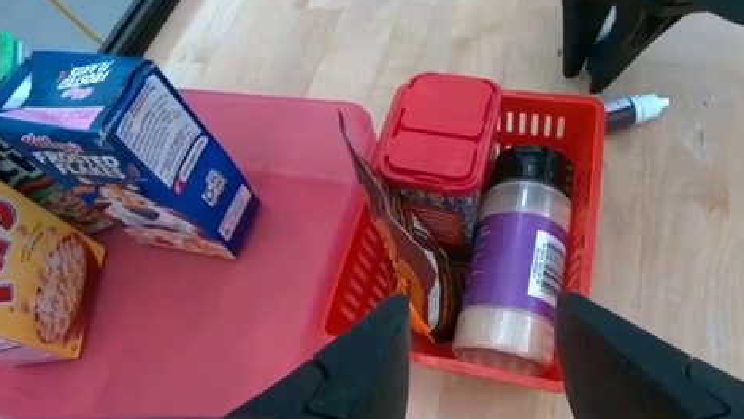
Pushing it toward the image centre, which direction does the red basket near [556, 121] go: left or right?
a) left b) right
a
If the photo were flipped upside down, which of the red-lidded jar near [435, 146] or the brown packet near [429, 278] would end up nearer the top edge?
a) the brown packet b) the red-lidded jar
a
